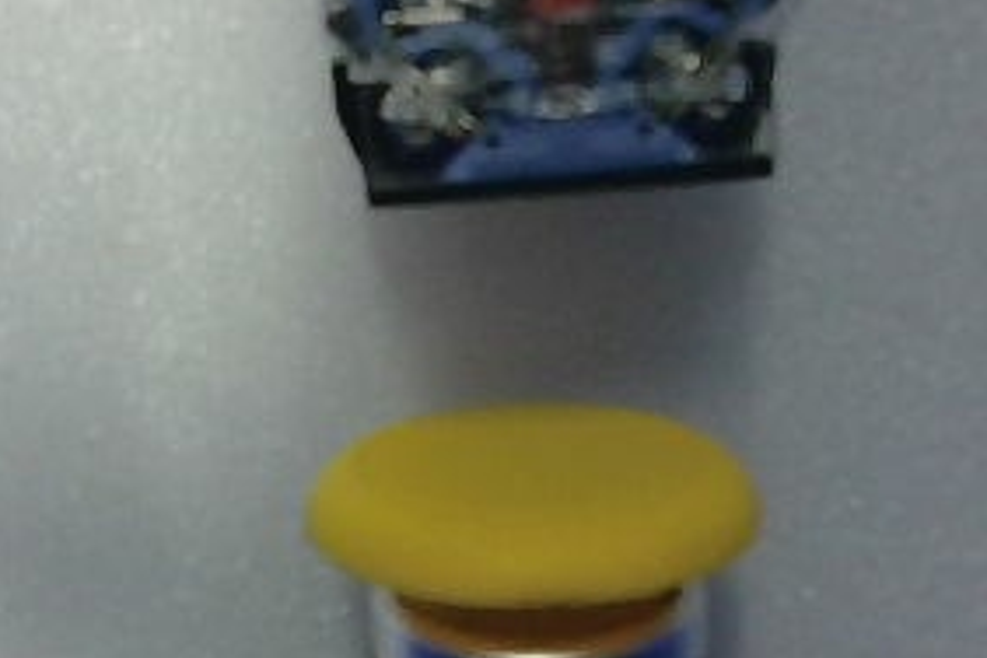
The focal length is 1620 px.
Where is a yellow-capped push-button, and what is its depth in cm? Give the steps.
Position in the image: (495, 509)
Edges: (308, 515), (753, 496)
Span in pixels = sqrt((753 - 308)^2 + (515 - 496)^2) = 445 px
Real span ≈ 3.9 cm
Distance from the camera = focal length * real span / span in pixels = 1620 * 3.9 / 445 = 14.2 cm
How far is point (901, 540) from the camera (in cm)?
16.2
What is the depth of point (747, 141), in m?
0.127
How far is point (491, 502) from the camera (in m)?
0.136
